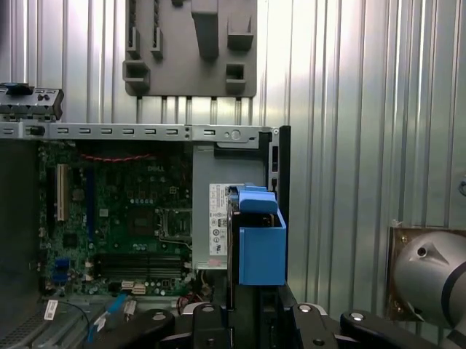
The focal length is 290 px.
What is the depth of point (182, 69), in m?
0.456
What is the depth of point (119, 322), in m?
0.457
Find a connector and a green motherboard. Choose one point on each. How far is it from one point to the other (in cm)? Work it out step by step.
Connector: at (62, 169), depth ≈ 43.0 cm
Green motherboard: at (115, 225), depth ≈ 44.8 cm
Gap across the image ≈ 11.4 cm
Depth gap = 44.8 - 43.0 = 1.8 cm
Straight-line distance = √(gap across the image² + depth gap²) = √(11.4² + 1.8²) = 11.5 cm
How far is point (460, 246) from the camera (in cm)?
42.6
